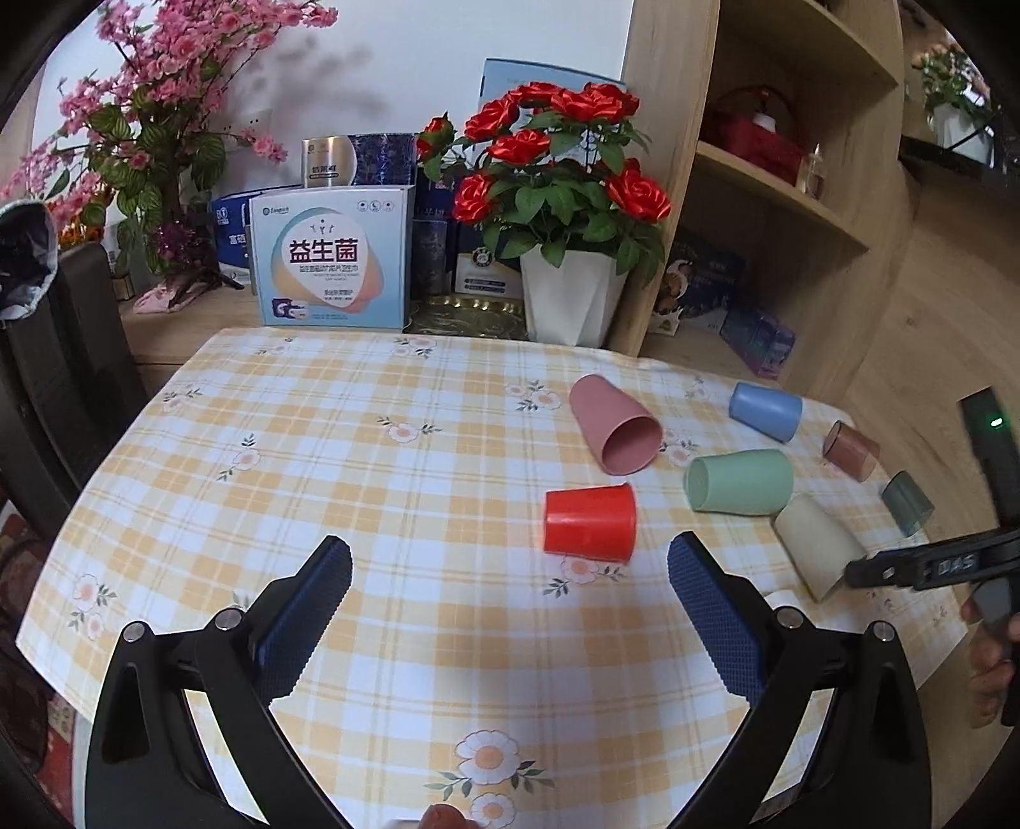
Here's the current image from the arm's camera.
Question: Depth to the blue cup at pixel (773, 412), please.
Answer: 18.3 in

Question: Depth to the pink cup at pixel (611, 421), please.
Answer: 14.2 in

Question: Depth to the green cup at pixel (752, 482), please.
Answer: 13.0 in

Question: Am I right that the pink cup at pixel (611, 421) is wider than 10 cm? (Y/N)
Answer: N

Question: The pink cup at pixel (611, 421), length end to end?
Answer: 4.6 in

